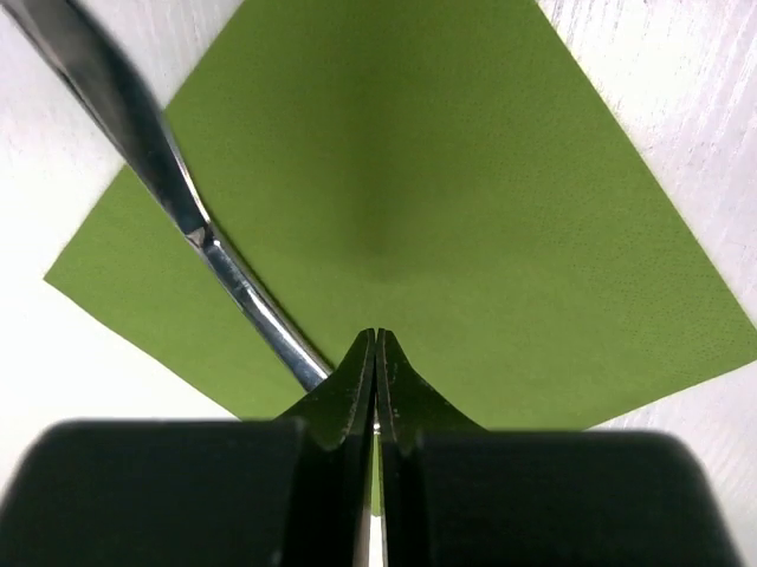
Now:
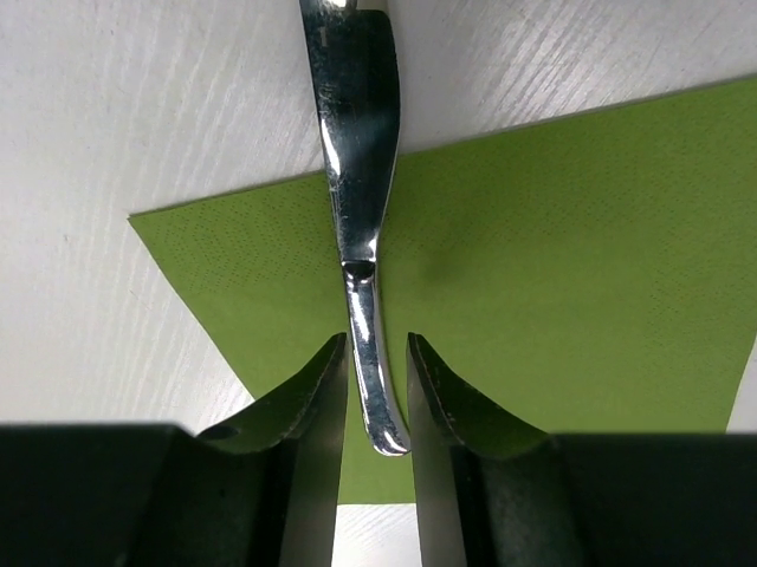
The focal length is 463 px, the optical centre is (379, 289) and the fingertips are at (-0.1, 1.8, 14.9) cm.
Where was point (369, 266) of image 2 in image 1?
[207, 230]
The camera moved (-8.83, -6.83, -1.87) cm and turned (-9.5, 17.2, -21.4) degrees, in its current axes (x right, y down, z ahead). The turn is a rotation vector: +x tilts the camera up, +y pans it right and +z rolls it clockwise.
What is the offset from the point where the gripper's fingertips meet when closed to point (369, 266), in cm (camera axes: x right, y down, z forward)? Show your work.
Match in image 1: (207, 230)
Lens distortion: small
With the camera's turn undone = (207, 230) rotated by (9.5, -17.2, 21.4) degrees = (72, 30)
Shift in x = 72 - 369 = -297 px
Pixels from centre = 72 - 379 = -307 px
Depth = (focal length × move right - pixels from centre × move ahead) / shift = (463 × (-8.83) - (-307) × (-1.87)) / (-297) = (-4088.29 - 574.09) / (-297) = -4662.38 / (-297) = 15.7 cm
Right of the camera = (x - centre x) × depth / focal length = (369 - 379) × 15.7 / 463 = -0.3 cm
Down from the camera = (y - centre y) × depth / focal length = (266 - 289) × 15.7 / 463 = -0.8 cm
From the fingertips = (right, down, depth) - fingertips = (-0.3, -0.8, 15.7) - (-0.1, 1.8, 14.9) = (-0.2, -2.6, 0.8) cm
Between the fingers? no
